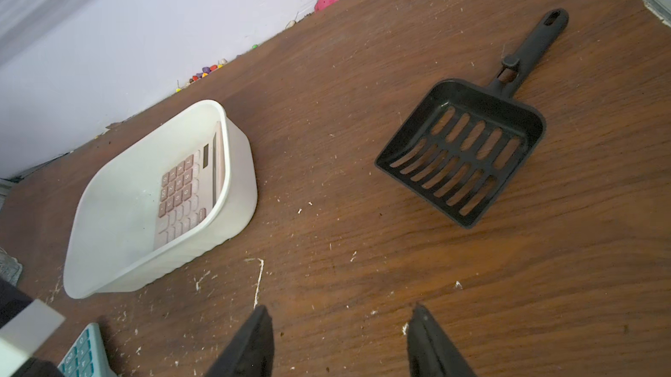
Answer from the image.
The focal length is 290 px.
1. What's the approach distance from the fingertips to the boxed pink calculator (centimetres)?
25.2 centimetres
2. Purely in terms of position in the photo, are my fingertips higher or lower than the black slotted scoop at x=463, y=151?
lower
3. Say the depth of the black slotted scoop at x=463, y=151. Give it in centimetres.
26.5 centimetres
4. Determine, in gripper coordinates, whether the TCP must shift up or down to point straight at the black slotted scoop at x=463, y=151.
down
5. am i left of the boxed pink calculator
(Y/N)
N
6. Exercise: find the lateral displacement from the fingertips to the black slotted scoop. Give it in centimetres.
11.4 centimetres right
